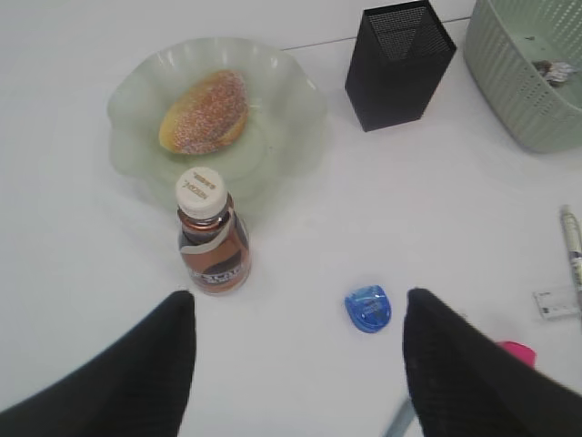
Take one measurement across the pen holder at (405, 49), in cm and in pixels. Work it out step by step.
True span: about 11.6 cm
Endpoints: (348, 73), (453, 55)
Span in the image = sqrt((453 - 348)^2 + (73 - 55)^2) = 107 px
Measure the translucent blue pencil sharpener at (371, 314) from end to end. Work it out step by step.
True span: about 3.9 cm
Endpoints: (359, 288), (379, 329)
Span in the image = sqrt((379 - 359)^2 + (329 - 288)^2) = 46 px
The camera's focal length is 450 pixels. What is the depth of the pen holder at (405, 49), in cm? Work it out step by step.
Depth = focal length * true span / span in the image = 450 * 11.6 / 107 = 48.8 cm
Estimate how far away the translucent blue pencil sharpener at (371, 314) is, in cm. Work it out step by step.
Depth = focal length * true span / span in the image = 450 * 3.9 / 46 = 38.2 cm
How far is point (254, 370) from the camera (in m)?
0.394
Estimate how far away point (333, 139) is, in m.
0.504
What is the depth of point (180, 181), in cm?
28.6
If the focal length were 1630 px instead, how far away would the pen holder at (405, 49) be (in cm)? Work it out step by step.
Depth = focal length * true span / span in the image = 1630 * 11.6 / 107 = 176.7 cm
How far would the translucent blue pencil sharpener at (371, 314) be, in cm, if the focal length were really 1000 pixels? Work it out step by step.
Depth = focal length * true span / span in the image = 1000 * 3.9 / 46 = 84.8 cm
